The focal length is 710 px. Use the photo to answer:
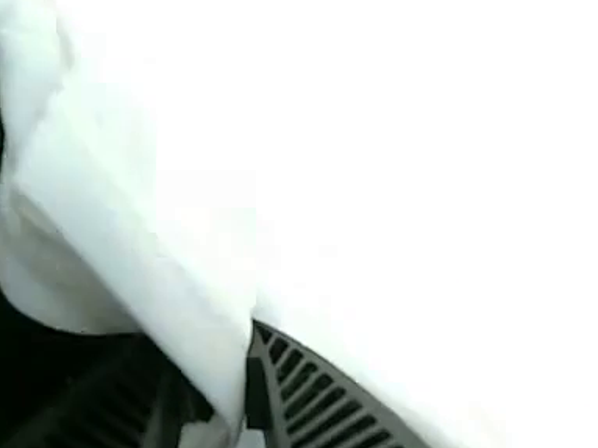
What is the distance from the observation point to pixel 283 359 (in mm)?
116

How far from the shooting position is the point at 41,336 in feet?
0.529

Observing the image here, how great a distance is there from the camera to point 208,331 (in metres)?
0.126

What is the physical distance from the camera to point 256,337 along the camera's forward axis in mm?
128

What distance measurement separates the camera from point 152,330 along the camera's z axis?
0.122 meters

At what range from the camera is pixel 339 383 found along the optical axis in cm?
10.9

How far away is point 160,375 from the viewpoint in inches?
4.39

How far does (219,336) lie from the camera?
4.99 inches
